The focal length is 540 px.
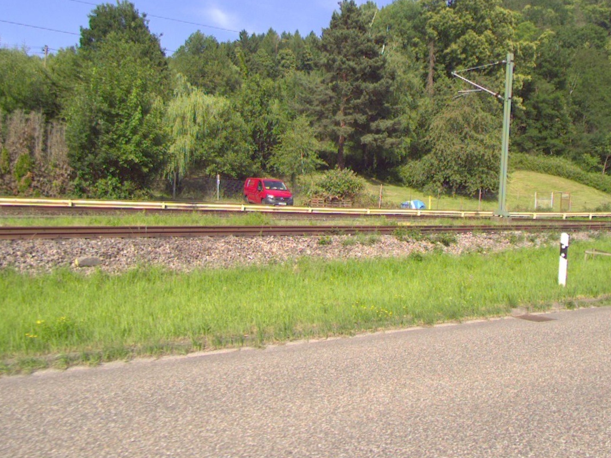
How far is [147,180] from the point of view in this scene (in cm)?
2873

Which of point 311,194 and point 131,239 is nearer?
point 131,239

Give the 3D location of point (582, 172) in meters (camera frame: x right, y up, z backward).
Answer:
(38.91, 7.65, -76.92)

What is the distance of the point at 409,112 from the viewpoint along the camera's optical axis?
59937 millimetres

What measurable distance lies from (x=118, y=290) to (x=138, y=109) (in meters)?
21.4

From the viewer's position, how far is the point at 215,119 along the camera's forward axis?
38.2 metres

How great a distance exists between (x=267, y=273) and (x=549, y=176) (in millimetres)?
74154

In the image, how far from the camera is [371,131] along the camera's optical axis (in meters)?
51.0

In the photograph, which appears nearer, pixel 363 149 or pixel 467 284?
pixel 467 284

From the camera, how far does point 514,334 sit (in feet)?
23.3

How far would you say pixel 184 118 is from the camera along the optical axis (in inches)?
1495

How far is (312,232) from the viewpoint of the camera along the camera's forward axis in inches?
522

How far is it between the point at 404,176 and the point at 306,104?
14.5 m

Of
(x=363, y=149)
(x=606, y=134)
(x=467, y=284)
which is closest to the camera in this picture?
(x=467, y=284)

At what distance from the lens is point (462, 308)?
8366 mm

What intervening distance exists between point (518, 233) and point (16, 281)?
1534 centimetres

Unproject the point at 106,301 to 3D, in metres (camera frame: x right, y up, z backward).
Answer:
(-2.88, -1.00, -7.67)

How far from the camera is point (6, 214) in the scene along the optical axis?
1333 centimetres

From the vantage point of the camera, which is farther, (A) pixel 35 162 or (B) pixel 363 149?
(B) pixel 363 149

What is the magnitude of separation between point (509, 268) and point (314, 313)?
7.15m

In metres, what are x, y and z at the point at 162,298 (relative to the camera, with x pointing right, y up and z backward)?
(-2.16, -1.00, -8.04)

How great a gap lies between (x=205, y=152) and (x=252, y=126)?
437 inches

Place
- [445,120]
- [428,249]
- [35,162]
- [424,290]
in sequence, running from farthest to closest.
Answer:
[445,120]
[35,162]
[428,249]
[424,290]
